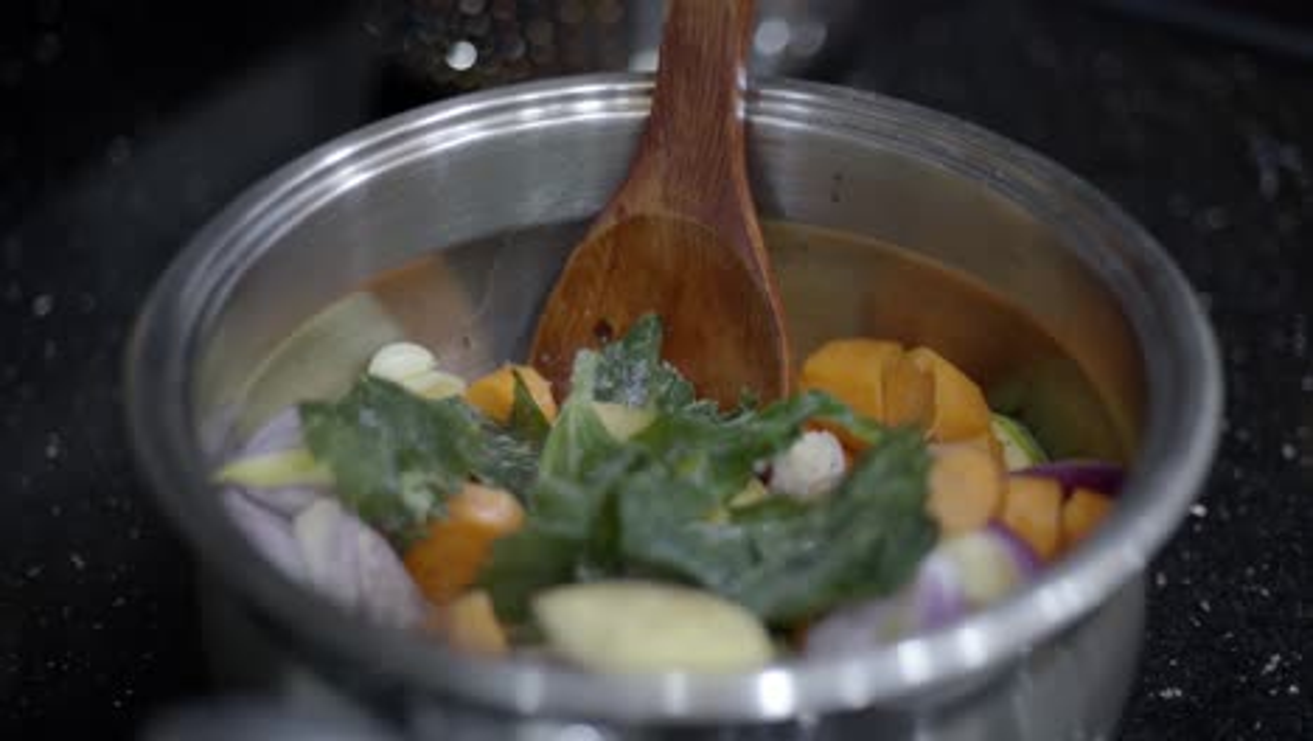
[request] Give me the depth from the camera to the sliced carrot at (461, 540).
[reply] Estimated at 48.6 centimetres.
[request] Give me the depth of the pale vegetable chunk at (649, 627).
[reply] Estimated at 43.1 centimetres.
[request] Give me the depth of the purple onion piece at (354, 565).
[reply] Estimated at 47.1 centimetres.
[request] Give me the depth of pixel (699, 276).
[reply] Estimated at 54.8 centimetres.
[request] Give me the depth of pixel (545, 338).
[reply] Estimated at 56.3 centimetres.
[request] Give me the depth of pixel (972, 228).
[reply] Estimated at 53.2 centimetres.
